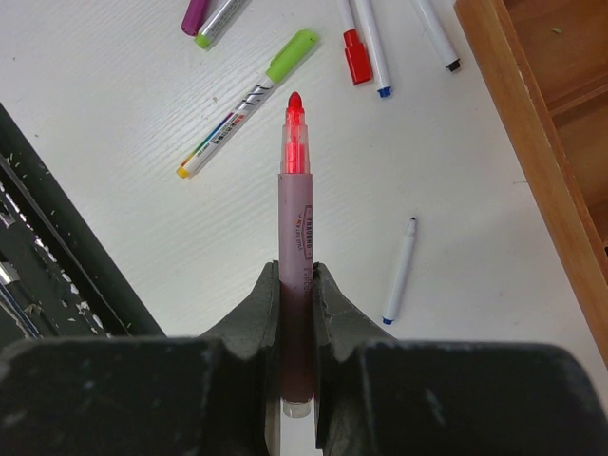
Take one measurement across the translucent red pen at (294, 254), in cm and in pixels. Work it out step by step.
Physical span ≈ 1.0 cm
Opposite edges: (279, 254), (312, 254)
Span in the image = 312 - 279 = 33 px
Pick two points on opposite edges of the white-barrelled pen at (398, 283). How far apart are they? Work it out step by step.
Physical span ≈ 8.2 cm
Opposite edges: (387, 324), (416, 220)
Span in the image = √((416 - 387)² + (324 - 220)²) = 108 px
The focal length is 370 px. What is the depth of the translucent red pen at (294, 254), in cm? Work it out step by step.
Depth = focal length · physical span / span in the image = 370 · 1.0 / 33 = 11.2 cm
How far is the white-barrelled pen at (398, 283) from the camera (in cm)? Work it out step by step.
Depth = focal length · physical span / span in the image = 370 · 8.2 / 108 = 28.1 cm
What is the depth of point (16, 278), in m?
0.323
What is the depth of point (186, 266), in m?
0.303
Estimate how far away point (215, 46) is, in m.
0.267
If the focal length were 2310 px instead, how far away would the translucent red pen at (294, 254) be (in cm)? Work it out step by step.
Depth = focal length · physical span / span in the image = 2310 · 1.0 / 33 = 70.0 cm
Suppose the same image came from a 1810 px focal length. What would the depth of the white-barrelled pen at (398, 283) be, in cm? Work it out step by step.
Depth = focal length · physical span / span in the image = 1810 · 8.2 / 108 = 137.4 cm
